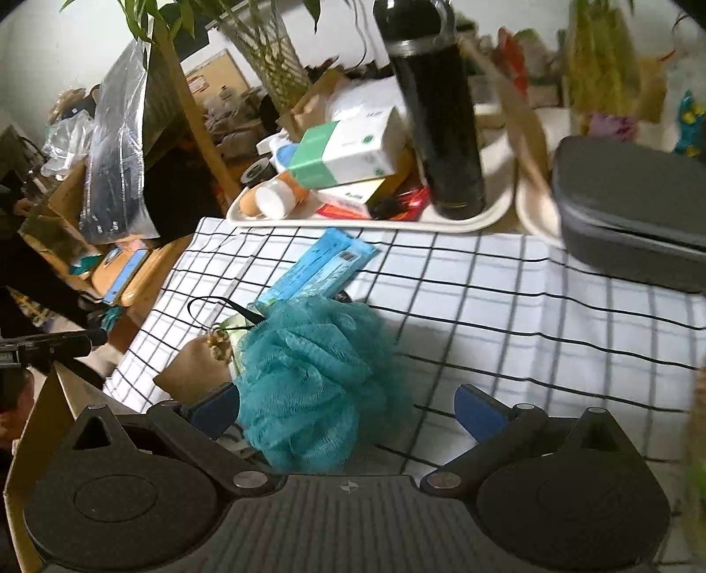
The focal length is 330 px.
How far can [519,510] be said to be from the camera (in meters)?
0.042

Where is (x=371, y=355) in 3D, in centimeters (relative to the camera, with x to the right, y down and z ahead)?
(1.4, 3.1, 20.9)

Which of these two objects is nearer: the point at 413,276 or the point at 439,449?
the point at 439,449

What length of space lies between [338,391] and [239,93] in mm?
1326

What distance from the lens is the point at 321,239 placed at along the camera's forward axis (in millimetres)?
393

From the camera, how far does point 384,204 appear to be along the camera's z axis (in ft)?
1.204

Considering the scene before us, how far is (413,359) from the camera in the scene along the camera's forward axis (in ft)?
0.903

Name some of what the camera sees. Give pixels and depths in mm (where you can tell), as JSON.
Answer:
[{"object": "grey case", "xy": [631, 206]}, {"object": "checked tablecloth", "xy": [507, 318], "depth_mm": 259}, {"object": "teal bath pouf", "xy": [318, 378], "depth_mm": 187}]

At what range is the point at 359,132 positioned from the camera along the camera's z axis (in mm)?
345

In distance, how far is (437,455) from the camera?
8.74 inches

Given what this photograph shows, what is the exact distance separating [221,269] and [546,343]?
41.9 centimetres

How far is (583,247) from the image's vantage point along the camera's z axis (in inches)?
8.56

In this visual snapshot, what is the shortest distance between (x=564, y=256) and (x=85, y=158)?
118.9 cm

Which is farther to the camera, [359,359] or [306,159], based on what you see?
[306,159]

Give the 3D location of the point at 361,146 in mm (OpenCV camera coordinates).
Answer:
(14, -174, 331)

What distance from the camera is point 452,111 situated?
0.242 meters

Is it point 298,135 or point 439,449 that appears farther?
point 298,135

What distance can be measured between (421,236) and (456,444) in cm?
21.9
